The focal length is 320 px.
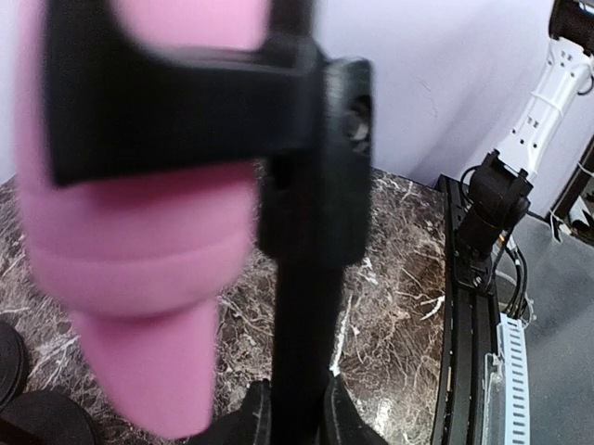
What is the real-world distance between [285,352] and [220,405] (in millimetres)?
209

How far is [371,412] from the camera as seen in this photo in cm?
24.6

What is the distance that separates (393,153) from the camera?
0.629 meters

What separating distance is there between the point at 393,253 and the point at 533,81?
0.446 m

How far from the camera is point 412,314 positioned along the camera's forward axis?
0.336 metres

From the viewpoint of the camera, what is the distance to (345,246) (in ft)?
0.209

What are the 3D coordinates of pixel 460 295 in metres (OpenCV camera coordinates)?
(0.222, 0.092, 0.365)

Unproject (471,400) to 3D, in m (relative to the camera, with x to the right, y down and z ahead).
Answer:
(0.190, 0.185, 0.259)

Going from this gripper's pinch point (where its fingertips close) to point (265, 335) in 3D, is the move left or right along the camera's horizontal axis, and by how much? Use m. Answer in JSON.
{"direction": "left", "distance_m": 0.025}

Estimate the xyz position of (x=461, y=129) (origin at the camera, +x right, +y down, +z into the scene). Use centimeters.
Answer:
(33.9, -18.6, 54.4)

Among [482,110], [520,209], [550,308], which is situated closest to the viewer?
[520,209]

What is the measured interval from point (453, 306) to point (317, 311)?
14.14 inches

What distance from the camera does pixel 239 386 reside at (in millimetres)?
252

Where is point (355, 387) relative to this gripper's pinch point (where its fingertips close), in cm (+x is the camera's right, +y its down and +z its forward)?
(5.8, 9.7, 17.1)

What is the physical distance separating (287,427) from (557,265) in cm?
61.1

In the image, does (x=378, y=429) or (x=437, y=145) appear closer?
(x=378, y=429)

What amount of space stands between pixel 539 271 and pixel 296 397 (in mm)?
546

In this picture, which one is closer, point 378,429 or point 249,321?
point 378,429

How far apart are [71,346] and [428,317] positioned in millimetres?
383

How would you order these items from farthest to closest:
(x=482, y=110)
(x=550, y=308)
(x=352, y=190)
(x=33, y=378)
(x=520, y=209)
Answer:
(x=482, y=110)
(x=550, y=308)
(x=520, y=209)
(x=33, y=378)
(x=352, y=190)

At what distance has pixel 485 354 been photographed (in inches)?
11.75

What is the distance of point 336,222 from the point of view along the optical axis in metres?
0.062

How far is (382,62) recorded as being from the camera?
1.741ft

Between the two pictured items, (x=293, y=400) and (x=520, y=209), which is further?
(x=520, y=209)

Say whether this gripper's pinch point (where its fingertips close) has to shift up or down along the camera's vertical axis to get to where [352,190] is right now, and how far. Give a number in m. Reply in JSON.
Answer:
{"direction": "up", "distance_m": 0.061}

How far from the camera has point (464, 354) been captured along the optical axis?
298mm

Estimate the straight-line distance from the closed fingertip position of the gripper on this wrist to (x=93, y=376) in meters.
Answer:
0.239
